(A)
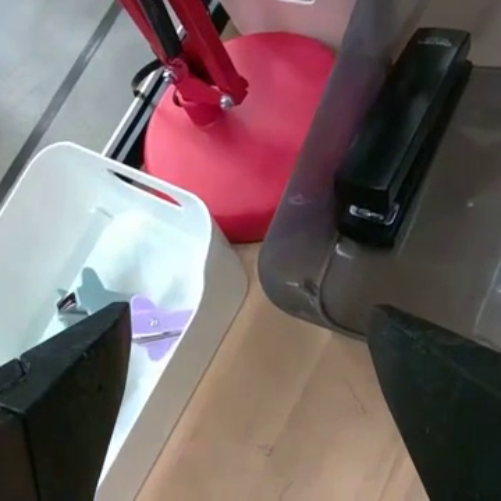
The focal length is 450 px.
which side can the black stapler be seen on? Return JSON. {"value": "right"}
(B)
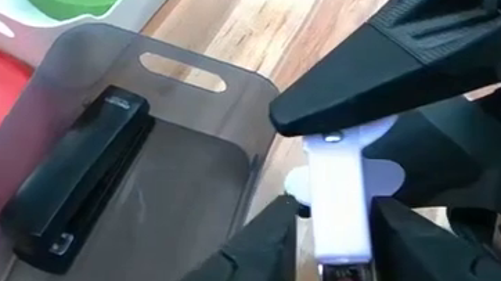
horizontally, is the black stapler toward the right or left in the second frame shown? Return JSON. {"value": "left"}
